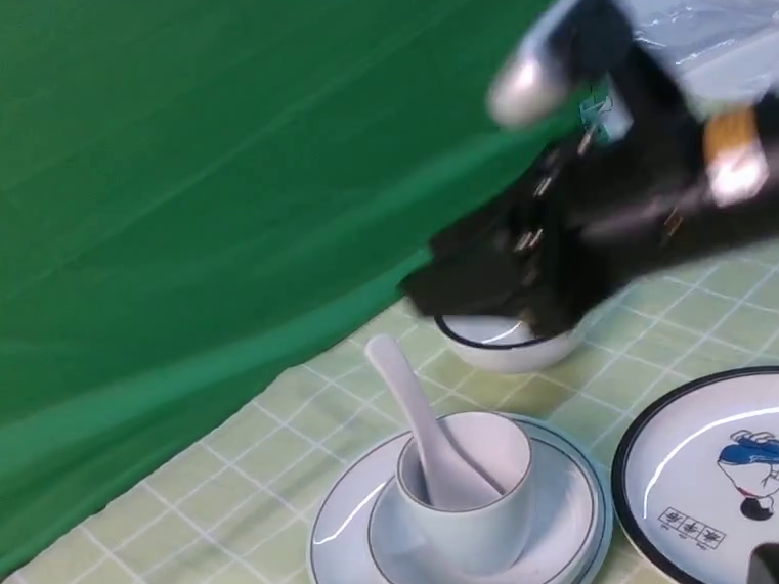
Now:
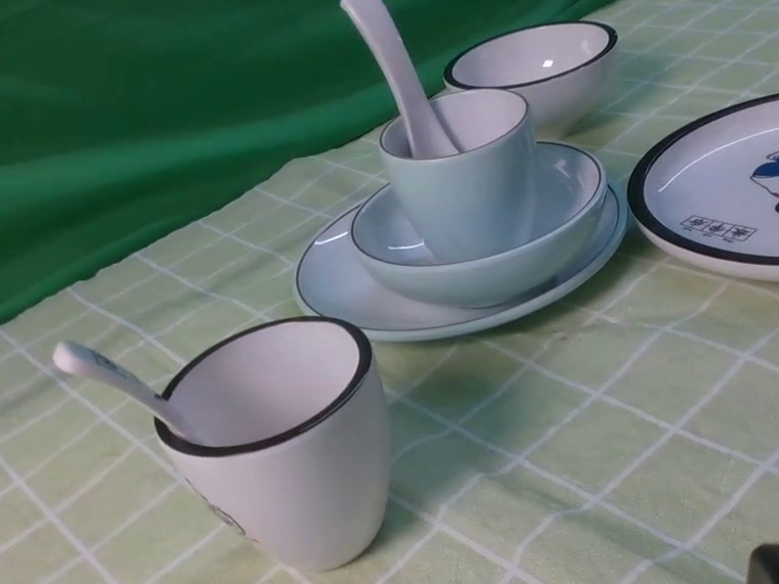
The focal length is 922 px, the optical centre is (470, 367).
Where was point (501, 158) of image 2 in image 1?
[510, 508]
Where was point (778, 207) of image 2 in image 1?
[743, 507]
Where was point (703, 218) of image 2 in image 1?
[678, 512]
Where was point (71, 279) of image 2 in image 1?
[83, 514]
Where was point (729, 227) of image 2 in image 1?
[701, 528]
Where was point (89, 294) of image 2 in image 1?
[102, 534]
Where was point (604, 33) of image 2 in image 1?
hidden
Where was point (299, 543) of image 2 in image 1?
out of view
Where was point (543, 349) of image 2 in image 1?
out of view
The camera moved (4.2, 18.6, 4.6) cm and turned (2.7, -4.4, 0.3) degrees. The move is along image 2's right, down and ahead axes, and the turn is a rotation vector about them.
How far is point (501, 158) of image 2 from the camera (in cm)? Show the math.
In image 1: (510, 508)
Lens distortion: small
Without the rotation = (510, 508) rotated by (-2.7, 4.4, -0.3) degrees = (583, 553)
Parallax in y = 553 − 158 = 395 px
Pixels from centre = 553 − 367 = 186 px
Depth = (focal length × move down − pixels from centre × move ahead) / parallax = (922 × 18.6 − 186 × 4.6) / 395 = (17149.2 − 855.6) / 395 = 16293.6 / 395 = 41.2 cm
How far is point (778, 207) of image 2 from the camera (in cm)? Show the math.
In image 1: (743, 507)
Lens distortion: small
Without the rotation = (743, 507) rotated by (-2.7, 4.4, -0.3) degrees = (826, 554)
Parallax in y = 554 − 207 = 347 px
Pixels from centre = 554 − 367 = 187 px
Depth = (focal length × move down − pixels from centre × move ahead) / parallax = (922 × 18.6 − 187 × 4.6) / 347 = (17149.2 − 860.2) / 347 = 16289 / 347 = 46.9 cm
